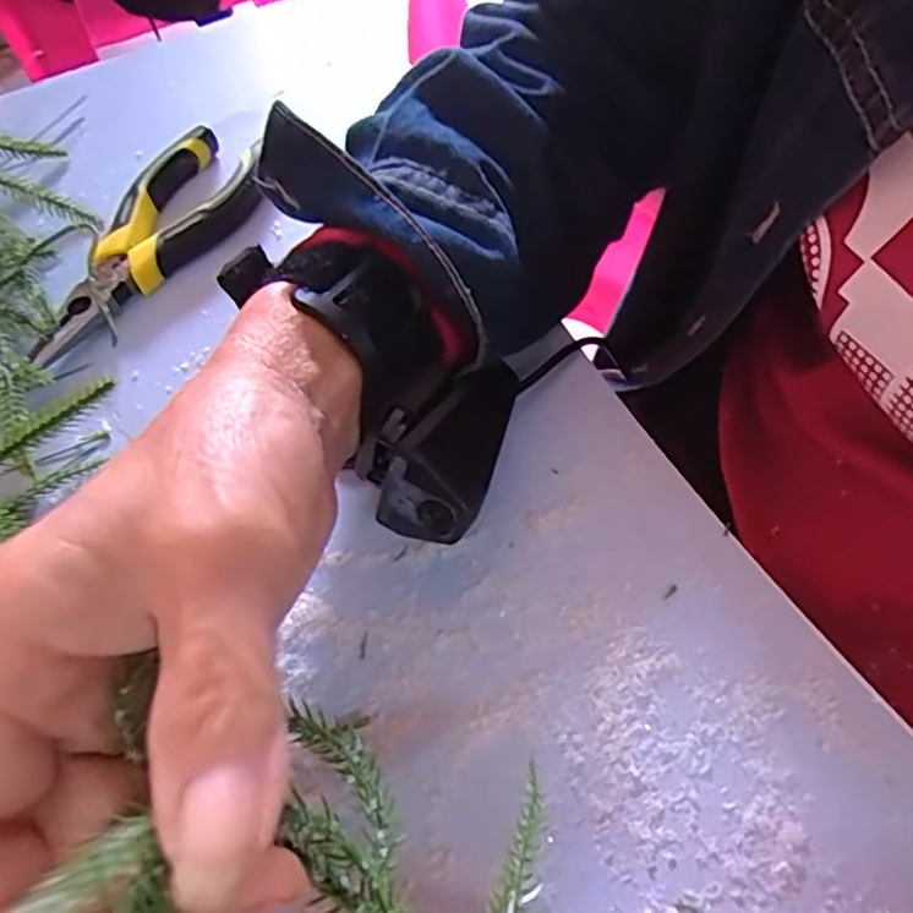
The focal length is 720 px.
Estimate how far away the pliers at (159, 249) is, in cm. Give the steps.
Edge pixels: (29, 352), (255, 163)
Real size parallel to the image plane ≈ 13.3 cm
Size in the image = sqrt((255 - 29)^2 + (352 - 163)^2) = 295 px
Depth = focal length * real size / size in the image = 720 * 13.3 / 295 = 32.5 cm
